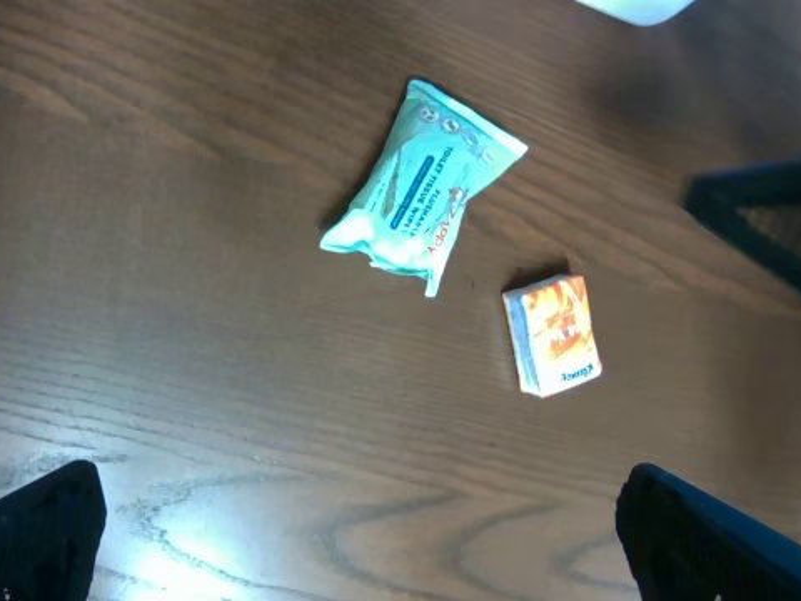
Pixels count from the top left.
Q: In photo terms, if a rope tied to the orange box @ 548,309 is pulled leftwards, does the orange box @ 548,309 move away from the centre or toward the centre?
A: toward the centre
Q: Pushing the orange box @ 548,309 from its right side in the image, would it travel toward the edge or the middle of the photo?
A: the middle
